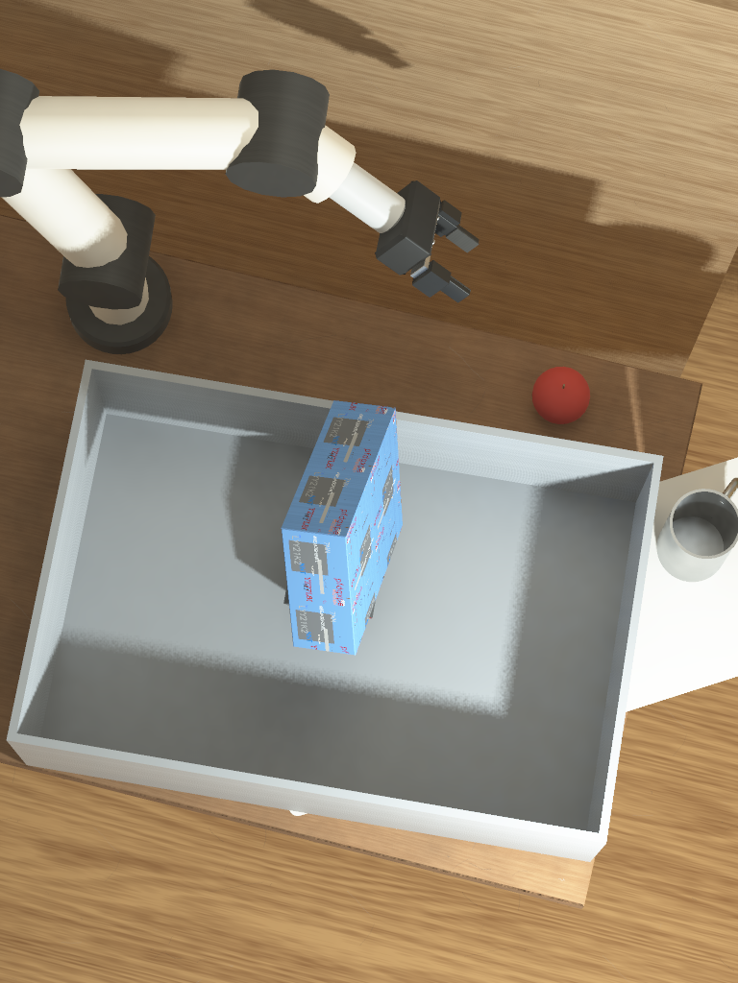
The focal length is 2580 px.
- The box located at (343,527) — depth? A rough figure will do.
- ~2.4 meters
- Estimate depth: the mug located at (699,534). A rough figure will do.
- ~2.8 meters
- Where along the depth axis is the spot at (257,407), counting from the camera? A rough figure will do.
- ~2.7 meters
- What's the range from the camera to the spot at (119,763)? A rough figure will do.
- ~2.6 meters
- distance the spot at (281,659) and the box located at (343,527)
A rough figure will do.
- ~0.3 meters
- how about the spot at (189,586), is it farther than 1.6 meters from the camera
- yes
